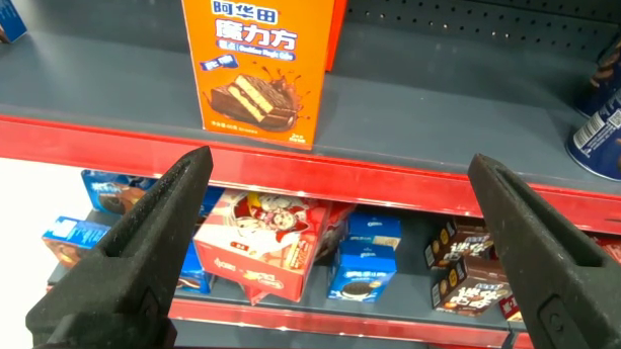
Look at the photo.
Question: 100 cm — is the spot at pixel (417, 10) closer than that to the camera? Yes or no?
Answer: yes

Question: 40 cm — is the orange cake box at (259, 64) closer than that to the camera? Yes or no?
Answer: yes

Question: 25 cm — is the spot at pixel (249, 298) closer than that to the camera? Yes or no?
Answer: no

Question: 50 cm — is the spot at pixel (241, 163) closer than that to the camera? Yes or no?
Answer: yes

Question: 40 cm — is the spot at pixel (410, 222) closer than that to the camera? Yes or no?
Answer: no

